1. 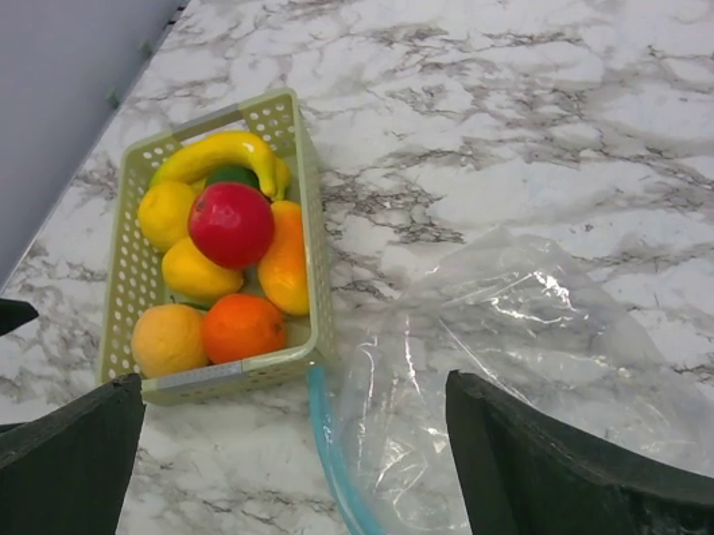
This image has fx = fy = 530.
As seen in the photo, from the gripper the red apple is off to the left.
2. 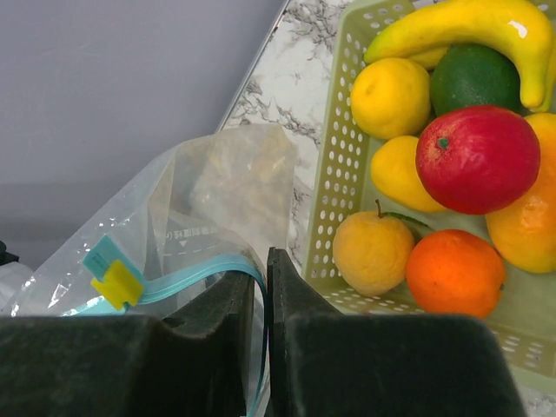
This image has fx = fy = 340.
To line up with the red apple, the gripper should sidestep right.
